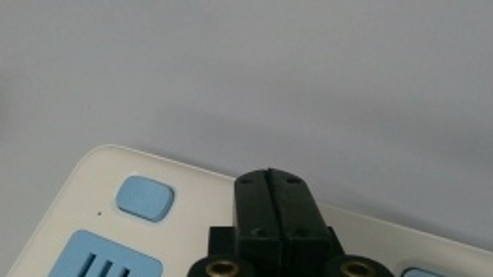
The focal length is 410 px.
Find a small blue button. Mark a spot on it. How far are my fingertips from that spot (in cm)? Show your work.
Where the fingertips would meet: pixel (256, 197), depth ≈ 11.2 cm
Small blue button: pixel (147, 197), depth ≈ 12.6 cm
Ahead = object depth − fingertip depth = 12.6 − 11.2 = 1.4 cm
Right of the fingertips ≈ -3.3 cm
Down from the fingertips ≈ 0.1 cm
Distance = √(ahead² + right² + down²) = √(1.4² + (-3.3)² + 0.1²) = 3.6 cm
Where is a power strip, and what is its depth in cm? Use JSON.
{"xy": [119, 242], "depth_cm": 12.1}
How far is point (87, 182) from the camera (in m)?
0.135
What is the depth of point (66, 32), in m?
0.224
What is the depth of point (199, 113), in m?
0.175
